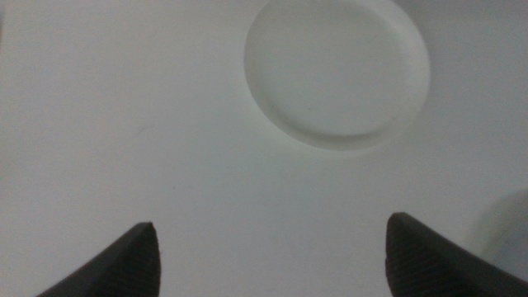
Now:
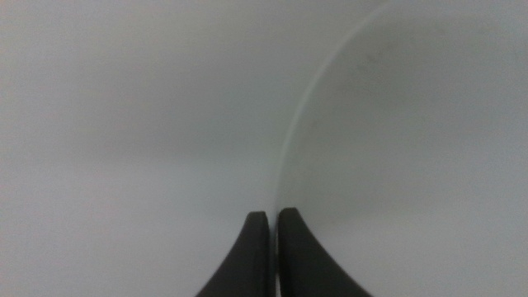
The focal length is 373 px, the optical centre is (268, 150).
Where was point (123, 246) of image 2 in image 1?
[204, 94]
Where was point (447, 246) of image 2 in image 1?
[328, 97]
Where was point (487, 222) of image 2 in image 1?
[346, 89]
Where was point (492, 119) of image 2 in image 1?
[346, 49]
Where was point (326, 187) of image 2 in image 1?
[279, 76]
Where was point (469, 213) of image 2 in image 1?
[337, 85]
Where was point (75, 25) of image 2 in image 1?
[190, 22]
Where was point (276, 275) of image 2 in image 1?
on the gripper
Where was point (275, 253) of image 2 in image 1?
on the gripper
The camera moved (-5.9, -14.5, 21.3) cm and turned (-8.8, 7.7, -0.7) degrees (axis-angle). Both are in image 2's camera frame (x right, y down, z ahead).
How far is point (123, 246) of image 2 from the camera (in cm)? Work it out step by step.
In image 1: (204, 94)
Lens distortion: small
Without the rotation = (204, 94) rotated by (8.8, -7.7, 0.7) degrees = (148, 29)
Parallax in y = 29 − 246 = -217 px
Pixels from centre = 29 − 150 = -121 px
Depth = (focal length × move down − pixels from centre × move ahead) / parallax = (373 × (-14.5) − (-121) × 21.3) / (-217) = (-5408.5 − (-2577.3)) / (-217) = -2831.2 / (-217) = 13.0 cm
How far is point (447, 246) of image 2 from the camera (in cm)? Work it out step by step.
In image 1: (328, 97)
Lens distortion: small
Without the rotation = (328, 97) rotated by (8.8, -7.7, 0.7) degrees = (279, 38)
Parallax in y = 38 − 246 = -208 px
Pixels from centre = 38 − 150 = -112 px
Depth = (focal length × move down − pixels from centre × move ahead) / parallax = (373 × (-14.5) − (-112) × 21.3) / (-208) = (-5408.5 − (-2385.6)) / (-208) = -3022.9 / (-208) = 14.5 cm
